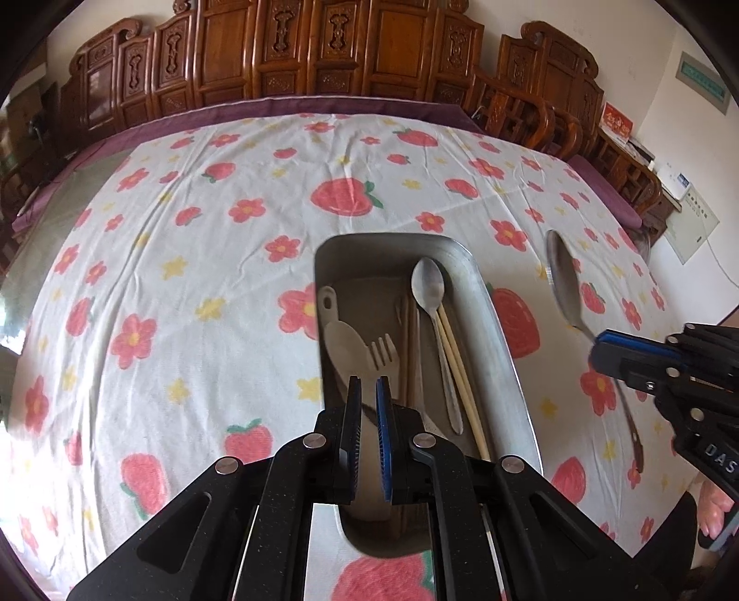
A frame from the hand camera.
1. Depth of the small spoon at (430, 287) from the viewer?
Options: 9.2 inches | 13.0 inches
9.2 inches
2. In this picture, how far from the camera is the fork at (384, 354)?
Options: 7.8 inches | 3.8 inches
7.8 inches
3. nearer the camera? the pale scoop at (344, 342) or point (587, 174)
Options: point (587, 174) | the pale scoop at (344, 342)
the pale scoop at (344, 342)
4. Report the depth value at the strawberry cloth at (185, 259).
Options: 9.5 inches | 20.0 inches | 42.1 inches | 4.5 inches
9.5 inches
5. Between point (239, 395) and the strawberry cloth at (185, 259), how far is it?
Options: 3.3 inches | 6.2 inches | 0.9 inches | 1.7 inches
6.2 inches
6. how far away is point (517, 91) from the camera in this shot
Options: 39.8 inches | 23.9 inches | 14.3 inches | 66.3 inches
23.9 inches
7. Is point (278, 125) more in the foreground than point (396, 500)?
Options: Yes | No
No
